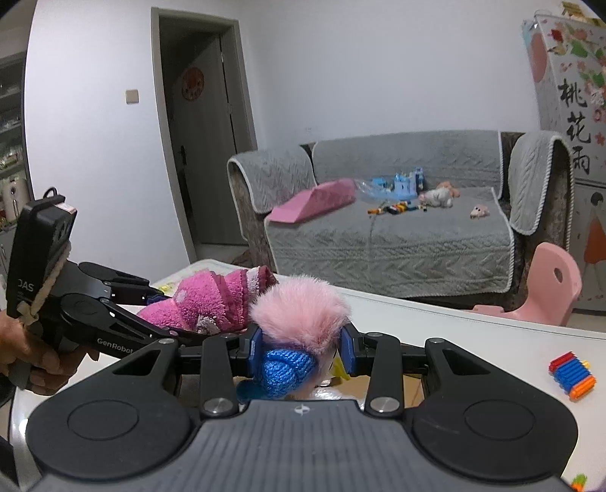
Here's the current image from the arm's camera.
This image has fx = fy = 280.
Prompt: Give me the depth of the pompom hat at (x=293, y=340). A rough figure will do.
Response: approximately 12 centimeters

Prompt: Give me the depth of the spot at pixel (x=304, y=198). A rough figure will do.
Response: approximately 146 centimeters

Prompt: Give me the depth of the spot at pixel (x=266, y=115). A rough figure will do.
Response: approximately 193 centimeters

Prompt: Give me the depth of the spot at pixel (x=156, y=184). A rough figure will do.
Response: approximately 146 centimeters

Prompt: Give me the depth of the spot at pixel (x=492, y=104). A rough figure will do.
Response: approximately 108 centimeters

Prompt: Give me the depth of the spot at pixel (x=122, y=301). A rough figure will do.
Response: approximately 24 centimeters

